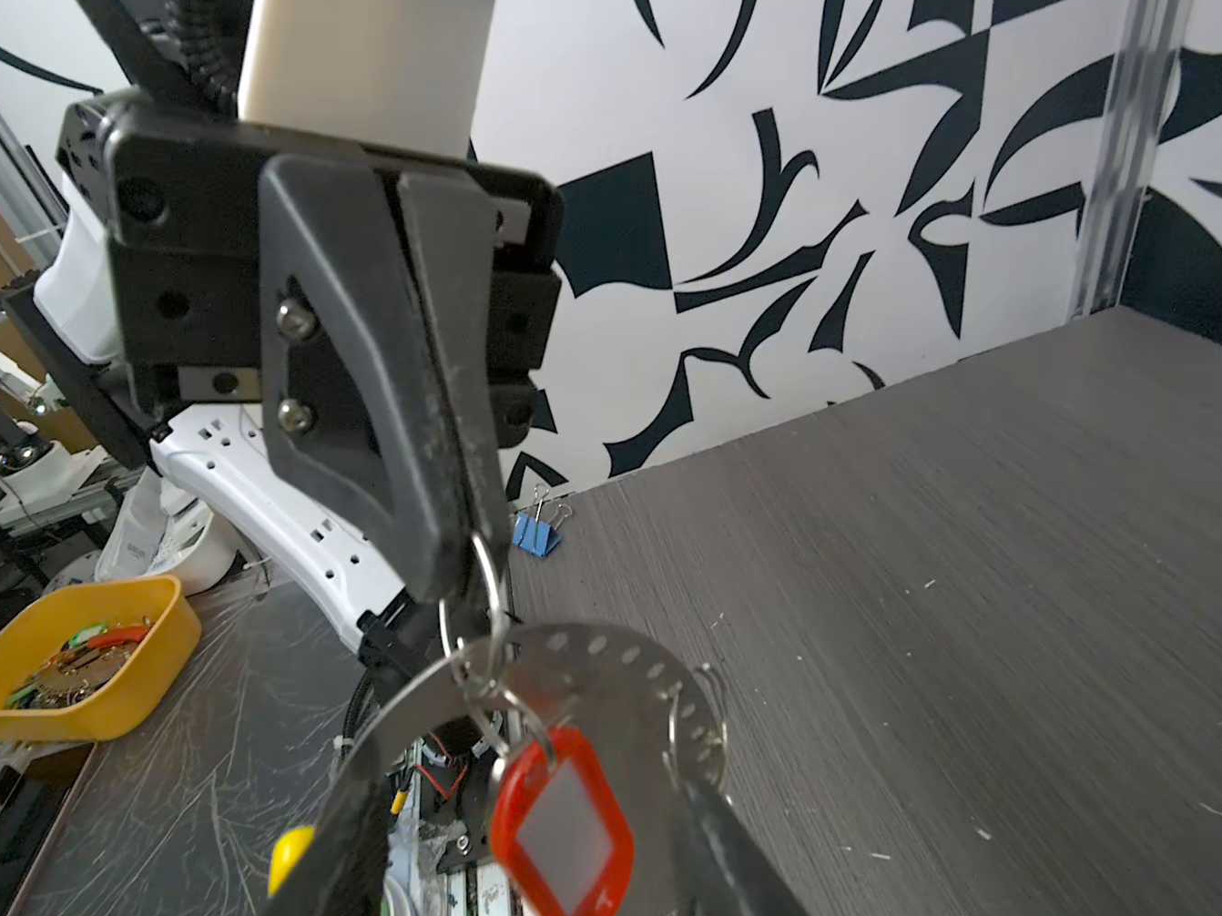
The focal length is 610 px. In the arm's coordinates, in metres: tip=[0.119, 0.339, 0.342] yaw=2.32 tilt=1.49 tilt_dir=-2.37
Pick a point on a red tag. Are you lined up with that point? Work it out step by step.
Red tag: at (563, 836)
Where the gripper would land if lowered vertically: (558, 877)
Error right in the picture ≈ 0.003 m
Error up in the picture ≈ 0.002 m
Picture right, in the arm's axes = (cos(yaw), sin(yaw)) = (cos(2.32), sin(2.32)) = (-0.681, 0.732)
Picture up, in the arm's axes = (-sin(yaw), cos(yaw)) = (-0.732, -0.681)
Move = error right · picture right + error up · picture up = 0.003 · (-0.681, 0.732) + 0.002 · (-0.732, -0.681) = (-0.004, 0.001) m
Goal = tip + move = (0.119, 0.339) + (-0.004, 0.001) = (0.115, 0.340) m
Length of the move = √((-0.004)² + 0.001²) = 0.004 m
Lined up (within 0.02 m)? 0.004 < 0.02, so yes
